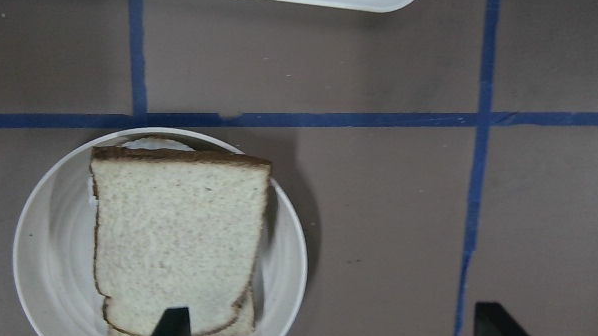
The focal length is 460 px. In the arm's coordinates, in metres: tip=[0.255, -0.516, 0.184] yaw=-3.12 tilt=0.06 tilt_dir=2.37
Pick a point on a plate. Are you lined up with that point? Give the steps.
Plate: at (60, 299)
Spot straight below the gripper: (302, 193)
Gap right in the picture ≈ -0.178 m
Gap up in the picture ≈ -0.073 m
Picture right, in the arm's axes = (cos(yaw), sin(yaw)) = (cos(-3.12), sin(-3.12)) = (-1.000, -0.022)
Picture up, in the arm's axes = (-sin(yaw), cos(yaw)) = (0.022, -1.000)
Move = gap right · picture right + gap up · picture up = -0.178 · (-1.000, -0.022) + (-0.073) · (0.022, -1.000) = (0.176, 0.077) m
Target = tip + move = (0.255, -0.516) + (0.176, 0.077) = (0.431, -0.439) m
Length of the move = √(0.176² + 0.077²) = 0.192 m
Lined up (within 0.02 m)? 0.192 ≥ 0.02, so no
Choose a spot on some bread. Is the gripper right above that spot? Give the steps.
Bread: at (180, 214)
Spot straight below the gripper: (302, 193)
Gap right in the picture ≈ -0.081 m
Gap up in the picture ≈ -0.002 m
Picture right, in the arm's axes = (cos(yaw), sin(yaw)) = (cos(-3.12), sin(-3.12)) = (-1.000, -0.022)
Picture up, in the arm's axes = (-sin(yaw), cos(yaw)) = (0.022, -1.000)
Move = gap right · picture right + gap up · picture up = -0.081 · (-1.000, -0.022) + (-0.002) · (0.022, -1.000) = (0.081, 0.004) m
Target = tip + move = (0.255, -0.516) + (0.081, 0.004) = (0.336, -0.512) m
Length of the move = √(0.081² + 0.004²) = 0.081 m
Lined up (within 0.02 m)? 0.081 ≥ 0.02, so no
